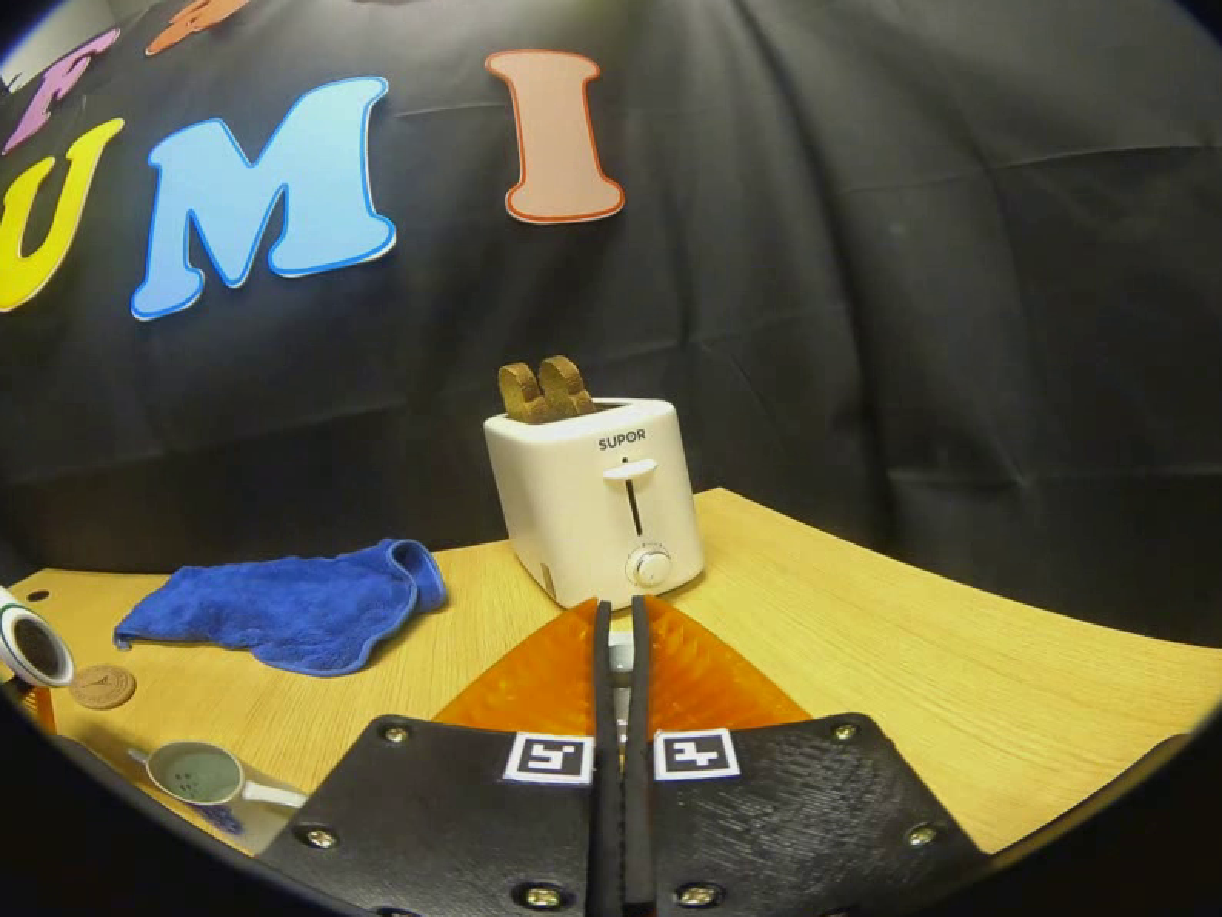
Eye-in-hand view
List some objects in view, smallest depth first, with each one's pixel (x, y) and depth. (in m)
blue cloth: [319, 617]; 0.329 m
white toaster: [597, 503]; 0.330 m
blue letter M: [316, 157]; 0.467 m

